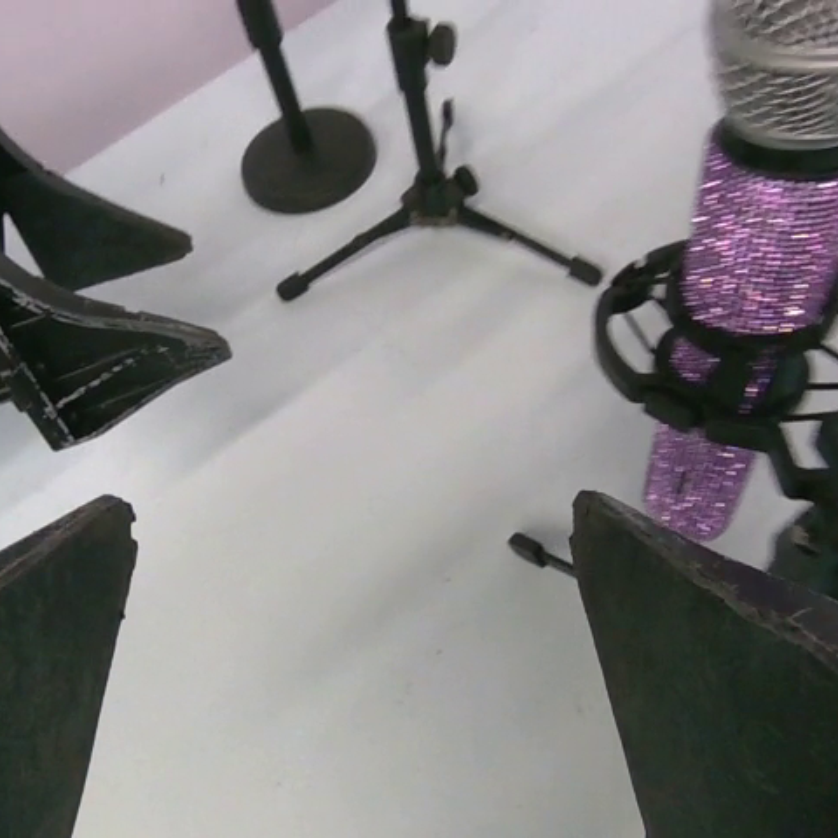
Input: If I'm looking through this camera, how far away is the tripod stand at (421,44)?
Options: 8 inches | 16 inches
Output: 16 inches
Input: aim check on the tripod stand at (421,44), tolerance 1.4 inches
Options: No | Yes
Output: No
